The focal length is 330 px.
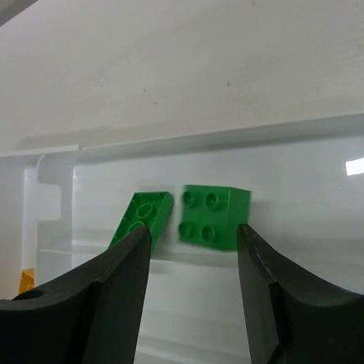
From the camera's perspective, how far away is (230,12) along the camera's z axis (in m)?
0.234

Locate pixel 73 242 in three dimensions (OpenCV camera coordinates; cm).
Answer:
(-9.7, 5.5, 29.9)

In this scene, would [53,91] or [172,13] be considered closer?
[172,13]

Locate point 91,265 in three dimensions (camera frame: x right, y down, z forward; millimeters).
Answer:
(-27, 25, 99)

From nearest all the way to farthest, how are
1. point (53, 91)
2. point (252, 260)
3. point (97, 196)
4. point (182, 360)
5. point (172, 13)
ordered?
1. point (252, 260)
2. point (182, 360)
3. point (172, 13)
4. point (97, 196)
5. point (53, 91)

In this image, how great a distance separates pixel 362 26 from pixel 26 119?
324 millimetres

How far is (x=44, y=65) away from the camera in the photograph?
0.348 meters

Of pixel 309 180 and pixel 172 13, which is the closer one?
pixel 309 180

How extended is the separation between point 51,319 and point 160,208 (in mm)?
174

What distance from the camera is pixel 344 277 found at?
17.9cm

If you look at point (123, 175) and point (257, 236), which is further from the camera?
point (123, 175)

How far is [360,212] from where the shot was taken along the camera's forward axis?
177 mm

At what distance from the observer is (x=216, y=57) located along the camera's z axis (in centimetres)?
23.7

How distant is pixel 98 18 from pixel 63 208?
177 mm

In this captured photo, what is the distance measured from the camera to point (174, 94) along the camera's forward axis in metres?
0.256

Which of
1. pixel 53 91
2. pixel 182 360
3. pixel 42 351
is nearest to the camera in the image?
pixel 42 351

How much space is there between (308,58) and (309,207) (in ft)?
0.309

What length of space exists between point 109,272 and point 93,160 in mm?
208

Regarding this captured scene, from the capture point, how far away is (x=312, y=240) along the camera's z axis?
0.622ft

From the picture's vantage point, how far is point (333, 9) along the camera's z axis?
0.640 feet

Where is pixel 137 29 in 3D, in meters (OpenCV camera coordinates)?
(-0.037, -0.129, 0.281)

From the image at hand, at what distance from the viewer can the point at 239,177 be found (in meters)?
0.219

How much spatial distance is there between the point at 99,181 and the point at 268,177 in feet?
0.491
